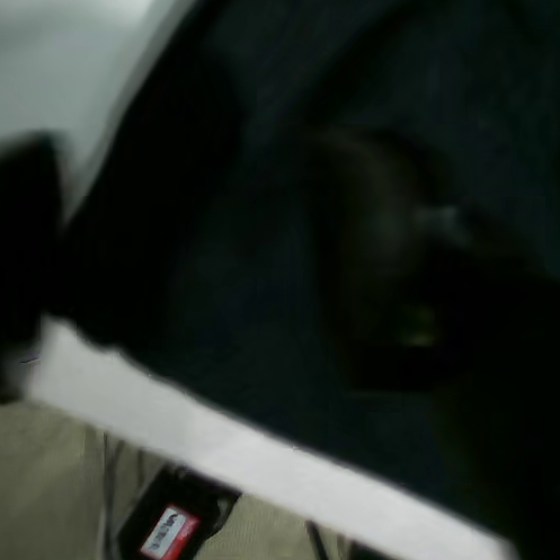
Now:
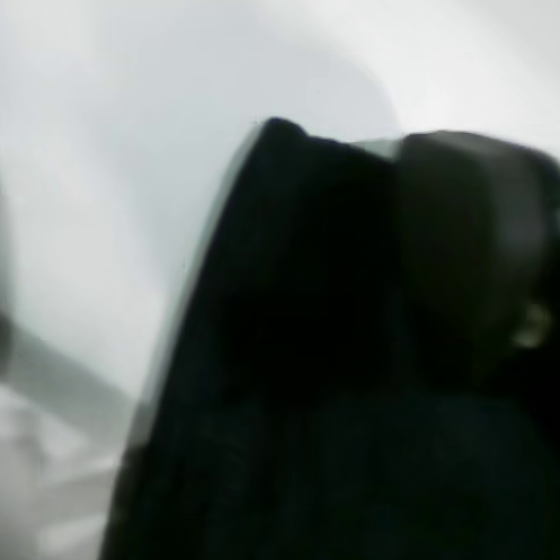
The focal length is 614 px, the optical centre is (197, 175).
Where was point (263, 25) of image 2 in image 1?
out of view
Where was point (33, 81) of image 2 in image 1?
out of view
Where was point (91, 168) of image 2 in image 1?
out of view
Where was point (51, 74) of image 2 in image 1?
out of view
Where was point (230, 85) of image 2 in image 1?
out of view
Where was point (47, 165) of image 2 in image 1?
out of view
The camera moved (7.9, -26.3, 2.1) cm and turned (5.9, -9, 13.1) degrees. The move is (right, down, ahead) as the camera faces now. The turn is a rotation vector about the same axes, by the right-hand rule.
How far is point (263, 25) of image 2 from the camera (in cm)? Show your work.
Match in image 1: out of view, so can't triangulate
Estimated depth: about 12.5 cm
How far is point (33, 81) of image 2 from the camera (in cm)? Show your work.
Match in image 1: out of view, so can't triangulate
Estimated depth: about 12.3 cm
